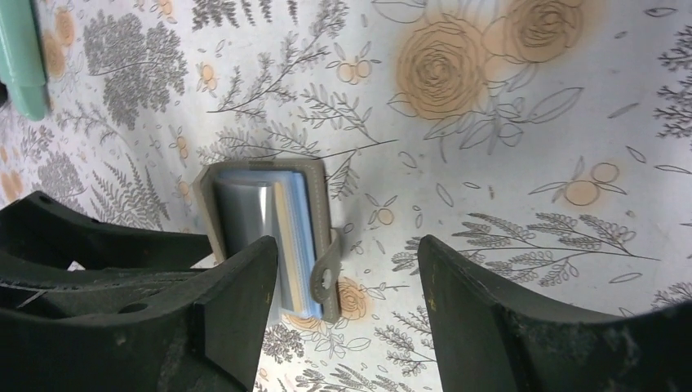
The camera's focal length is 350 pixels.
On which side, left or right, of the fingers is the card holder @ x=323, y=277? left
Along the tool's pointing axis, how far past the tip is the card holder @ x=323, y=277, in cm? 0.9 cm
